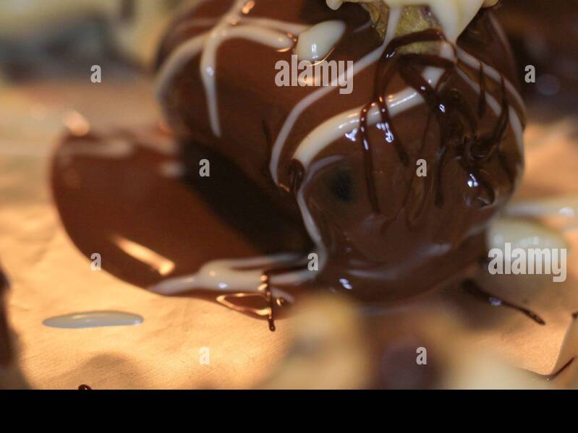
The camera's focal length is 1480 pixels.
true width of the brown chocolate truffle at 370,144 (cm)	3.4
